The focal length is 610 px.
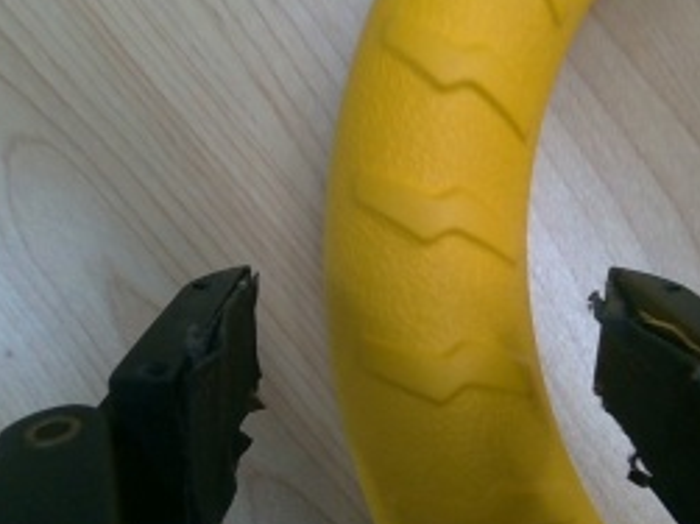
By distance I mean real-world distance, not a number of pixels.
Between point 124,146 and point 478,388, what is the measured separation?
0.102m

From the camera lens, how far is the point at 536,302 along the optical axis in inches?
5.52

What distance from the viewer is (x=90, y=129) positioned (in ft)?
0.489

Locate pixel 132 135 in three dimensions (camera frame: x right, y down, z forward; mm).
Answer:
(-52, -30, 148)

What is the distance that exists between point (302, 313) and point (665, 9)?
0.112 m

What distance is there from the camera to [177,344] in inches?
3.01

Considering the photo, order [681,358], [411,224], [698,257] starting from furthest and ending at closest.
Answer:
1. [698,257]
2. [411,224]
3. [681,358]

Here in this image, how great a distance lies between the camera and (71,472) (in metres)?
0.061

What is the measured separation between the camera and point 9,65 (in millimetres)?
152

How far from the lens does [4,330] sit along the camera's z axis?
147 mm

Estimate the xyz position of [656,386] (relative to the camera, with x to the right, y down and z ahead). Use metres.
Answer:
(0.041, 0.017, 0.079)

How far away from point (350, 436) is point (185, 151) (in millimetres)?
79

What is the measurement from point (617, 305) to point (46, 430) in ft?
0.259

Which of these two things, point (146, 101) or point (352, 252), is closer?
point (352, 252)

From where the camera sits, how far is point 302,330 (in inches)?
5.63

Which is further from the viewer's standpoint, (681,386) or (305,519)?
(305,519)

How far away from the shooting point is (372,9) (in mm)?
116
